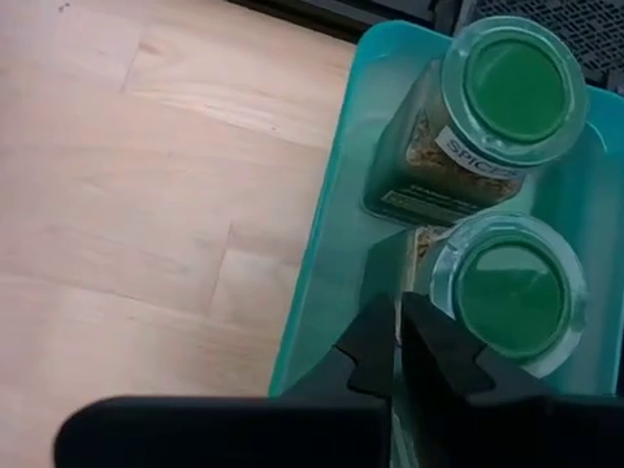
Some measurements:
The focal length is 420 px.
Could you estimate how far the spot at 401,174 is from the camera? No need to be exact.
6 in
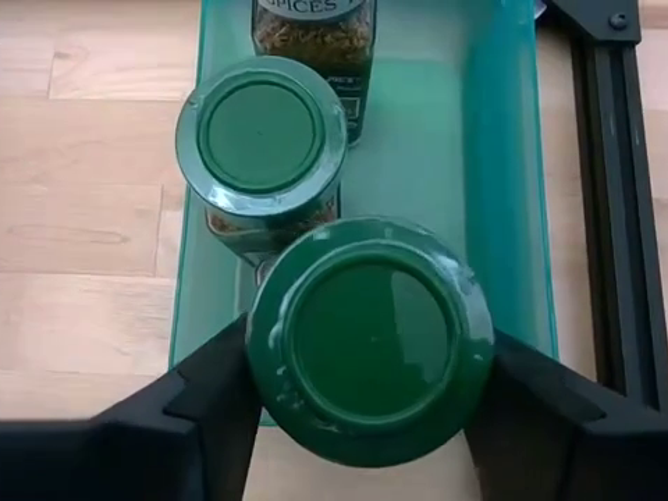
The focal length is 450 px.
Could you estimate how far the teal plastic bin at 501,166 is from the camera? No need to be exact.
8 in
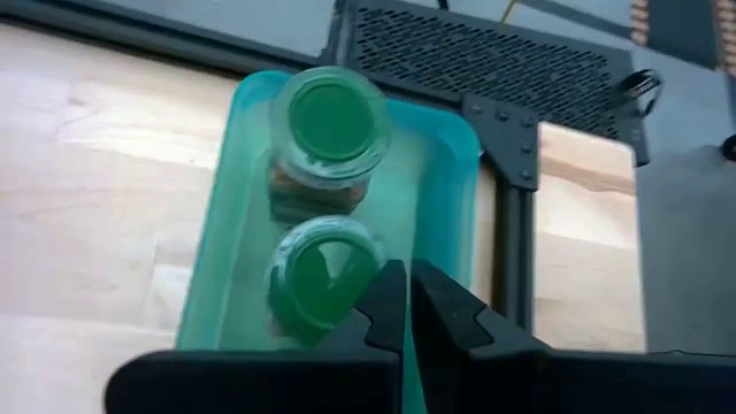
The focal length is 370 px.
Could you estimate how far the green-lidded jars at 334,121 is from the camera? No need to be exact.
5 in
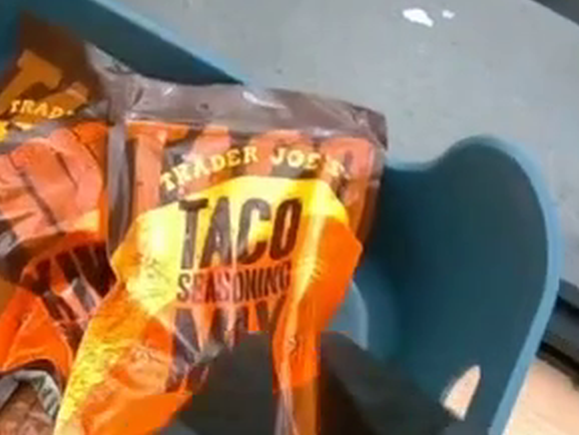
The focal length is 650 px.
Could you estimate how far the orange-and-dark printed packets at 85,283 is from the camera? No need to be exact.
7 in
